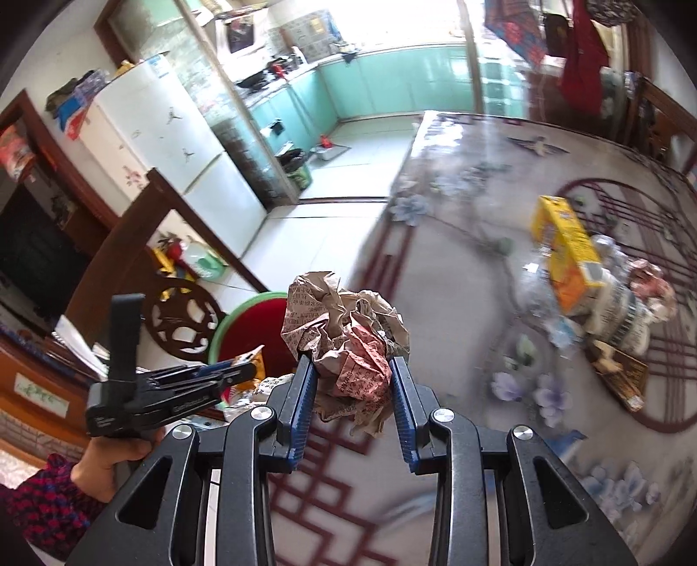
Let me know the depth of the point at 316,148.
about 2062 mm

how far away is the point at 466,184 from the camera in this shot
about 369 mm

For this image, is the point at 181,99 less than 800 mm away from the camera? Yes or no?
no

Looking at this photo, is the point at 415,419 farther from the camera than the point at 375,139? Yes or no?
no

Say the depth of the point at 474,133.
about 445 mm

